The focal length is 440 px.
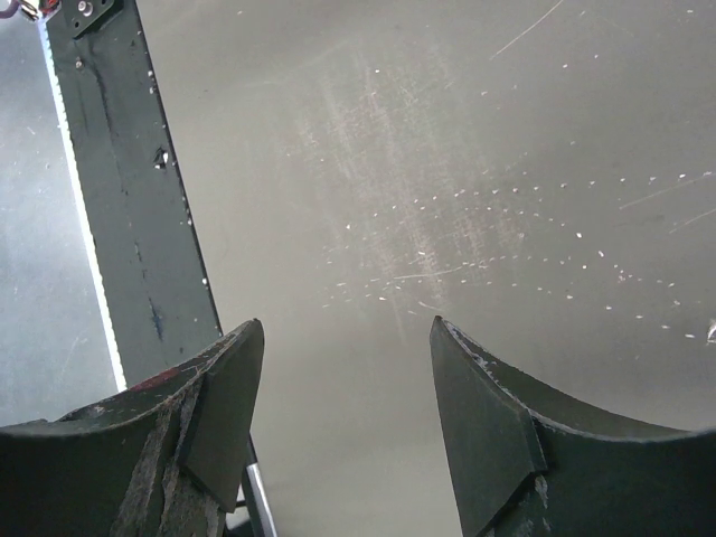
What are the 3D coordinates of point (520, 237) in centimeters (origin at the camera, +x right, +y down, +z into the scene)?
(9.9, -2.1, 26.7)

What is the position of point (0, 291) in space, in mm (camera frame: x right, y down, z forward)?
(-389, 21, 471)

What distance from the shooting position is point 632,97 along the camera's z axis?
244mm

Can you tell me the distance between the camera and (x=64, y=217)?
43.3cm

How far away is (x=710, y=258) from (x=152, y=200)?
407 mm

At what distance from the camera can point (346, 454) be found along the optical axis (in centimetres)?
31.1

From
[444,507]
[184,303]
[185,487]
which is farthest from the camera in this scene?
[184,303]

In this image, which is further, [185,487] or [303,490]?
[303,490]

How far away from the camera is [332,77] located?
12.72 inches

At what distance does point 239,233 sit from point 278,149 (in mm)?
73

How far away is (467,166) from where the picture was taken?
28.2cm

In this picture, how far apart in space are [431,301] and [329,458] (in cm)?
13.7

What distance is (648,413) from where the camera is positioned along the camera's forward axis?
0.780 ft

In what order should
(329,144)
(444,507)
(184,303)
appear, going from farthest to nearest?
(184,303) → (329,144) → (444,507)

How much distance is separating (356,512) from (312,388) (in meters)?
0.091

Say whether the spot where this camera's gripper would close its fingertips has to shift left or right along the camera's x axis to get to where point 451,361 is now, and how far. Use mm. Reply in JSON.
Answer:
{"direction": "right", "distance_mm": 29}

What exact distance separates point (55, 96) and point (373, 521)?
50.0 cm

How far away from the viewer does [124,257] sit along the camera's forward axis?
39.7 centimetres

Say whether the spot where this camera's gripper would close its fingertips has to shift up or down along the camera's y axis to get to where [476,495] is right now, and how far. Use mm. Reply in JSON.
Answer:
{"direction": "down", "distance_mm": 29}

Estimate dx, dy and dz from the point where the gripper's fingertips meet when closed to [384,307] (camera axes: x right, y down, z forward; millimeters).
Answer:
(22, 4, 153)

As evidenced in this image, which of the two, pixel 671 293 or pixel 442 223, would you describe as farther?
pixel 442 223

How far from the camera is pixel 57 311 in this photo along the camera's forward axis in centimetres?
43.2

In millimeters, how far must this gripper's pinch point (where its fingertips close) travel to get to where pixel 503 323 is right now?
153

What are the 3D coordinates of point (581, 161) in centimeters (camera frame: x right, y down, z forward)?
(13.1, -6.5, 25.4)

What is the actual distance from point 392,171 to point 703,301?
0.194 meters

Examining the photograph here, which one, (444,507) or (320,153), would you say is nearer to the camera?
(444,507)

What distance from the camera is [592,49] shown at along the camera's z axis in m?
0.253
